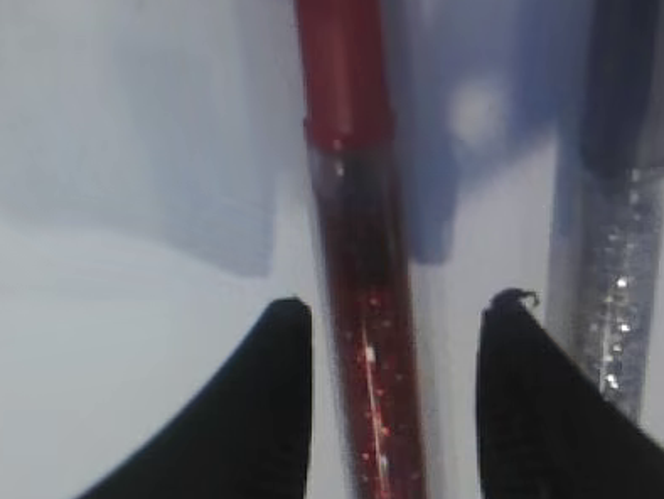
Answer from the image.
<question>How far are the tips of the gripper jaws from the red glue pen near (351,236)? Round it.</question>
<answer>0.02 m from the fingertips.</answer>
